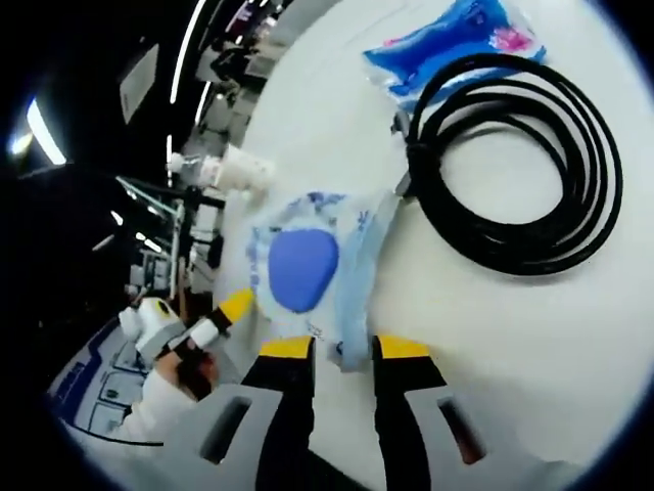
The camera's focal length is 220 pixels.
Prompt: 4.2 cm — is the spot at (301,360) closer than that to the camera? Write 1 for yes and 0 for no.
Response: 0

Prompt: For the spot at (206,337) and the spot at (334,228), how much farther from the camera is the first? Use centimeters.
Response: 3.0

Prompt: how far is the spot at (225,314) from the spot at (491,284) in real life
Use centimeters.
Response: 25.3

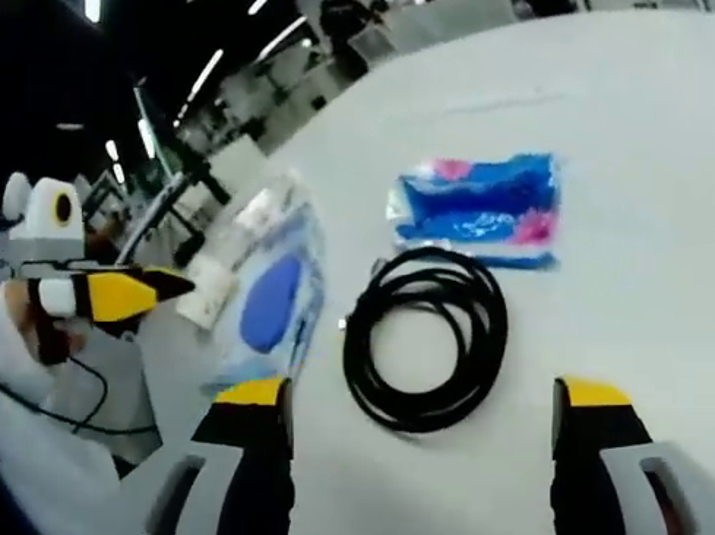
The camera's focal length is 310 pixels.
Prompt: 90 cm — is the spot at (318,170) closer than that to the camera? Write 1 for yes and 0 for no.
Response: 1

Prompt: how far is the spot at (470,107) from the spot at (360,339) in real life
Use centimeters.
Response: 33.6

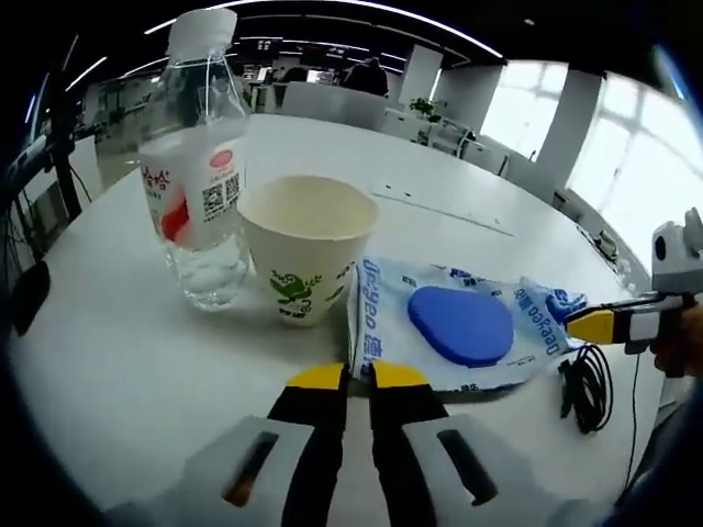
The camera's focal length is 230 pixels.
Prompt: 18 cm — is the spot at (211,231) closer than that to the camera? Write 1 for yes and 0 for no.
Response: 1

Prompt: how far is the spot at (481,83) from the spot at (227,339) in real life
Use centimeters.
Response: 538.3

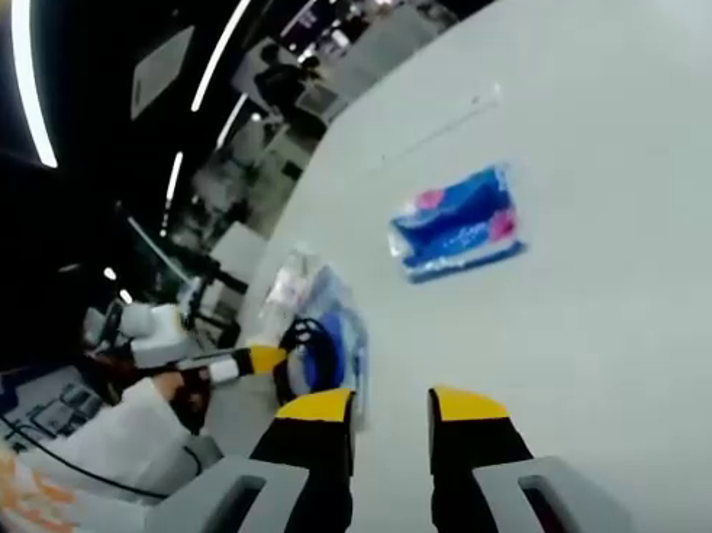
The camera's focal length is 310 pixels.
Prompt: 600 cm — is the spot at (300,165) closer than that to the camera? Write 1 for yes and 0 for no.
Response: 1

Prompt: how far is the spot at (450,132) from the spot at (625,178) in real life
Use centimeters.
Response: 27.5

